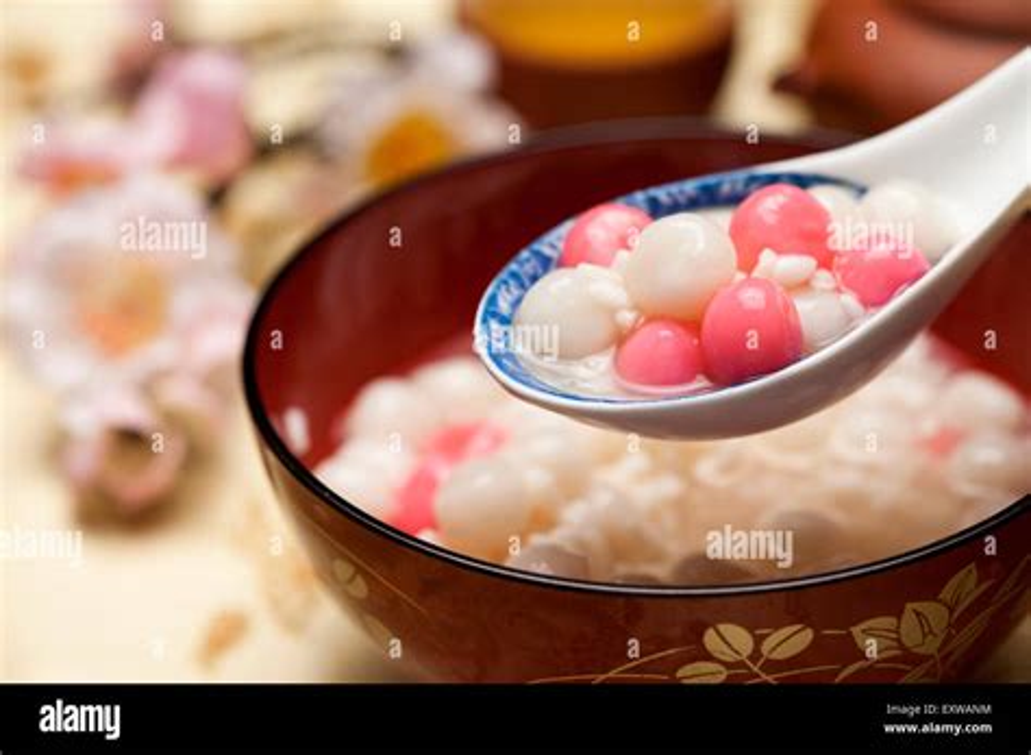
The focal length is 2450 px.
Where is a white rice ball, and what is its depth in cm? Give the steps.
Location: (679, 266)
Edges: (634, 303), (723, 231)
Span in the image = sqrt((723 - 634)^2 + (303 - 231)^2) = 114 px
True span: about 1.2 cm
Distance from the camera = focal length * true span / span in the image = 2450 * 1.2 / 114 = 25.8 cm
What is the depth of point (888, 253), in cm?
26.4
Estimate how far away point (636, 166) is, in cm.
31.4
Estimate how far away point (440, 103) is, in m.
0.36
